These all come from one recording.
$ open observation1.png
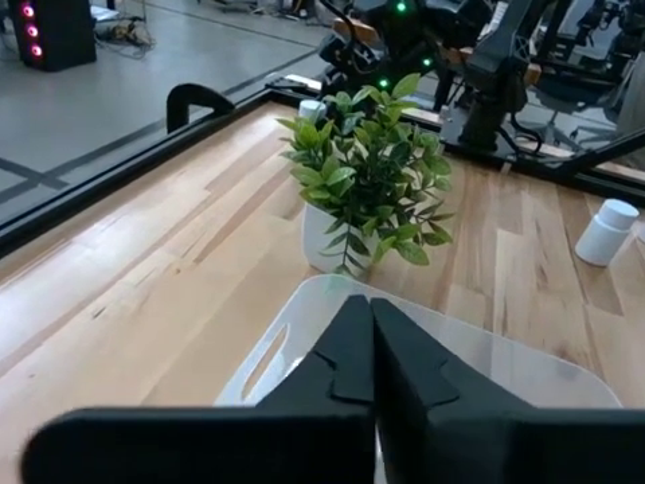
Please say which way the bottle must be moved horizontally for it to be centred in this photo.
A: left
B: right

A

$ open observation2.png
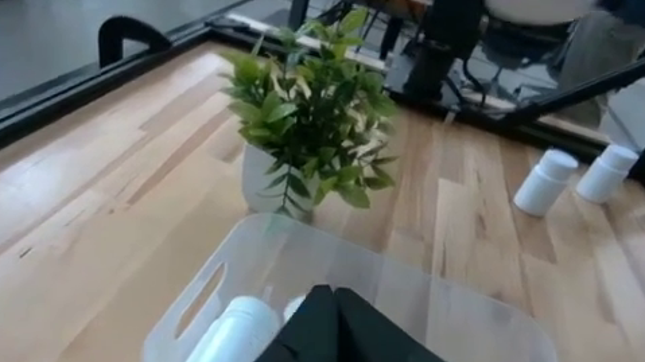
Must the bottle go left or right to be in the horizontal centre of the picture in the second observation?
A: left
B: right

A

